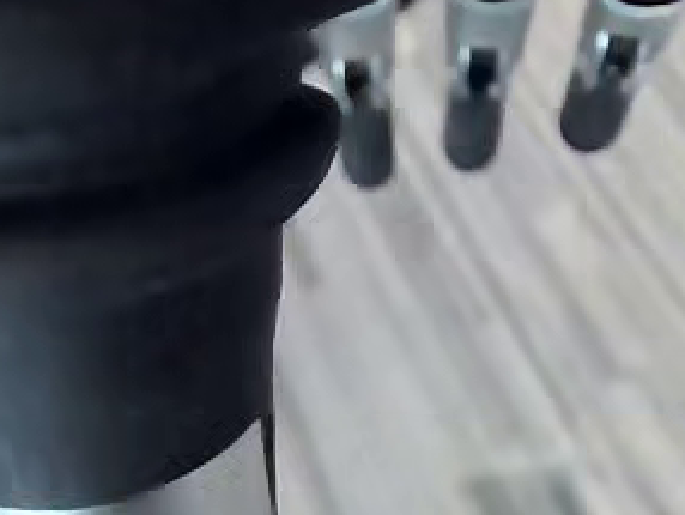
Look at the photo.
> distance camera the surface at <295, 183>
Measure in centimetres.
Roughly 6.6 cm from the viewpoint.
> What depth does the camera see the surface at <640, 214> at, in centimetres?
The depth is 60.8 cm.
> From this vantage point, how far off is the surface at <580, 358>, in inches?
The camera is 23.6 in from the surface at <580, 358>.
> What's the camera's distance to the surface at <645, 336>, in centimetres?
Looks like 57.9 cm.
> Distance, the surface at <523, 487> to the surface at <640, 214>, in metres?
Roughly 0.254 m.
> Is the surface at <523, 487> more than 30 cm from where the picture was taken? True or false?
true
